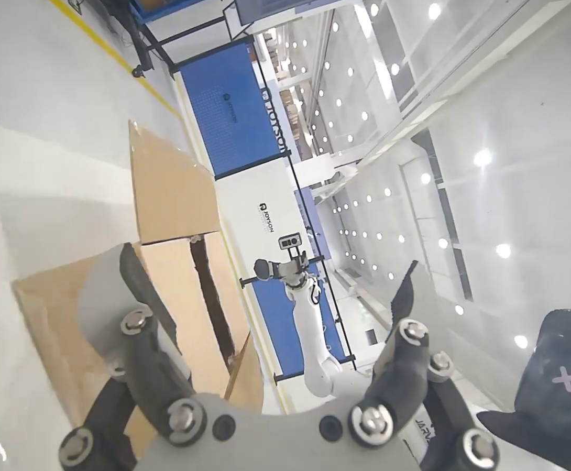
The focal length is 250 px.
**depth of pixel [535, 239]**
I'd estimate 365.8 cm.

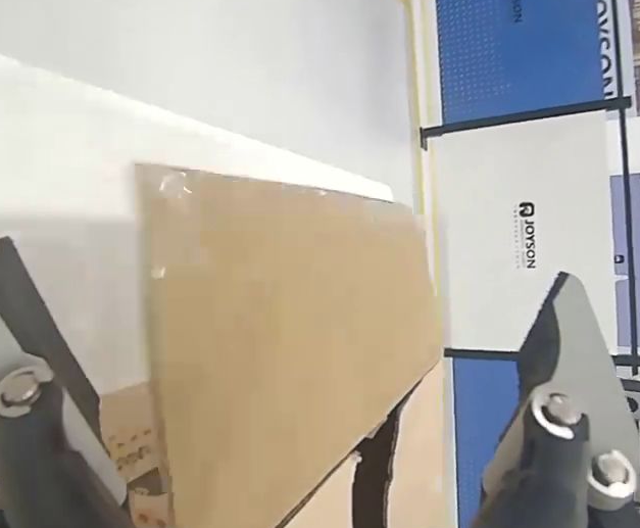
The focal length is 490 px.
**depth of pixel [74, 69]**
I'd estimate 94.6 cm.

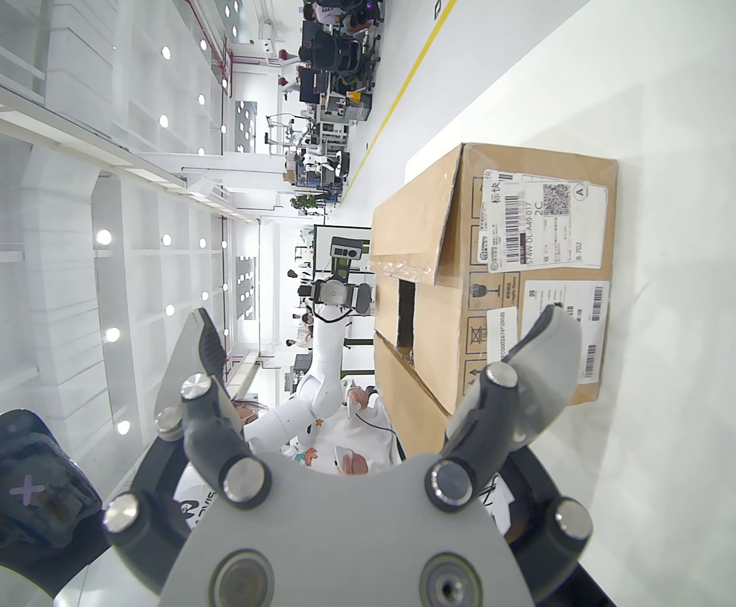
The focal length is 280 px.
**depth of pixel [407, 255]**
I'd estimate 28.9 cm.

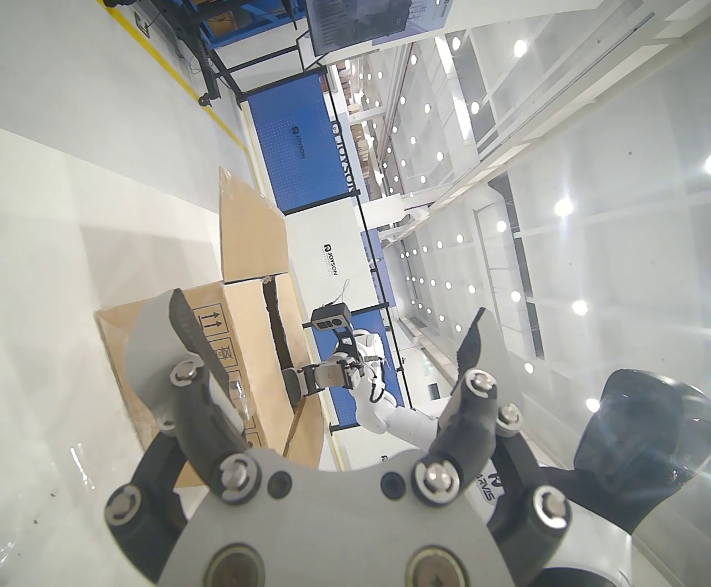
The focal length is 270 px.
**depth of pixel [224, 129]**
I'd estimate 250.2 cm.

